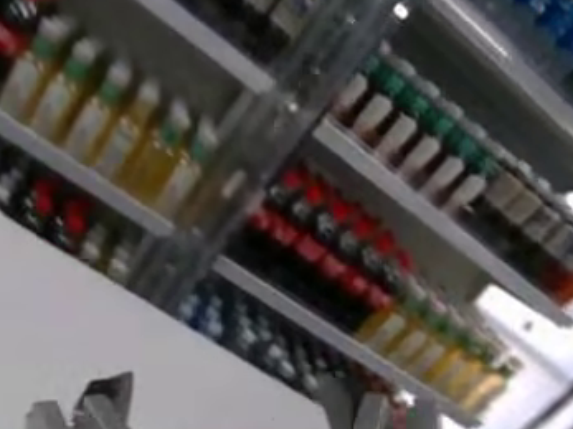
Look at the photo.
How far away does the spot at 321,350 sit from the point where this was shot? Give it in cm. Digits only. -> 156.6
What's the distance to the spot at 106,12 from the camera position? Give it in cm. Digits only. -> 124.1
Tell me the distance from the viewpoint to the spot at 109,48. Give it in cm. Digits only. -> 108.7
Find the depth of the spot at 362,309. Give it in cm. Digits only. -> 133.5
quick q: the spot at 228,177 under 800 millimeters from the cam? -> No.
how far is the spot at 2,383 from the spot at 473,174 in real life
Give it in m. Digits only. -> 1.143
